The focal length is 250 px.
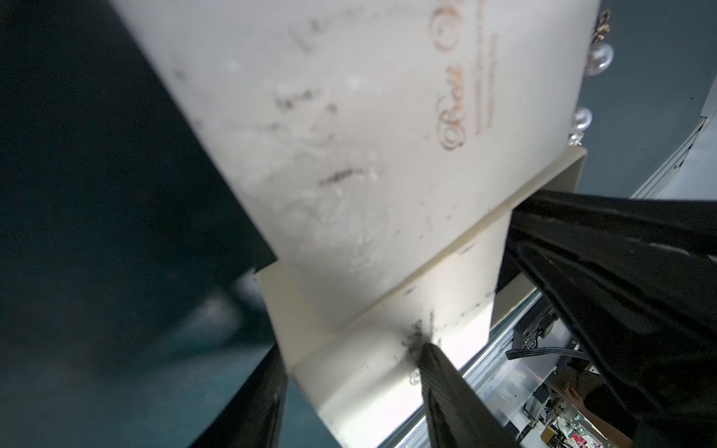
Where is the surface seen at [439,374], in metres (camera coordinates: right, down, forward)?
(0.026, 0.044, 0.077)

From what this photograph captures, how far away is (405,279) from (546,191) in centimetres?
6.9

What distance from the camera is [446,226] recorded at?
64mm

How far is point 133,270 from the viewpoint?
6.9 centimetres

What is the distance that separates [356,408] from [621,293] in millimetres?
98

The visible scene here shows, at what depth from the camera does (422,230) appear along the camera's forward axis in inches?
2.35

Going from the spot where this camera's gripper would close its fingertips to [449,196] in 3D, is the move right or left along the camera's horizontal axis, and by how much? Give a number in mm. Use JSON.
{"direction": "right", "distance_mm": 22}

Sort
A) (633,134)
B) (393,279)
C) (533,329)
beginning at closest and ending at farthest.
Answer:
(393,279) < (633,134) < (533,329)

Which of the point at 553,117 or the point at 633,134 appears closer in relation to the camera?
the point at 553,117

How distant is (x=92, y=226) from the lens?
0.061m

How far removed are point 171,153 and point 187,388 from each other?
0.269ft

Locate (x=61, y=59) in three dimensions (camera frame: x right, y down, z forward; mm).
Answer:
(-56, -28, 47)

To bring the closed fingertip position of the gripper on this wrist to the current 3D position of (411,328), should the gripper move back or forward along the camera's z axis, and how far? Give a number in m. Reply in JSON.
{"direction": "back", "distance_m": 0.021}

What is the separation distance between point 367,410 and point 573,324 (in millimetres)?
85

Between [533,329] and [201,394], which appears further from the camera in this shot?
[533,329]

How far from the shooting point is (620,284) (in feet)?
0.287

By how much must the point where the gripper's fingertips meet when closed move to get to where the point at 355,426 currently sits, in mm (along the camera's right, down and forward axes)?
(0, 14, -12)

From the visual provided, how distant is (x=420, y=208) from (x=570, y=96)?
0.052m

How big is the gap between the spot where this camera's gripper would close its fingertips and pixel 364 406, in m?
0.017

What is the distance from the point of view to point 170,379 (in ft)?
0.289

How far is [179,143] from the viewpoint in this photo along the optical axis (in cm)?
6.3

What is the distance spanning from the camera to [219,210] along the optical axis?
74mm

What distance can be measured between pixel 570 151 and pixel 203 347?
0.140m

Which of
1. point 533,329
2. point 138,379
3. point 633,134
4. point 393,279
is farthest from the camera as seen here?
point 533,329

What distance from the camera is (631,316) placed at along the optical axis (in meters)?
0.089

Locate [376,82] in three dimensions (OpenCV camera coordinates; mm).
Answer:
(3, -22, 42)

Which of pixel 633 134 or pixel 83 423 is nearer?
pixel 83 423
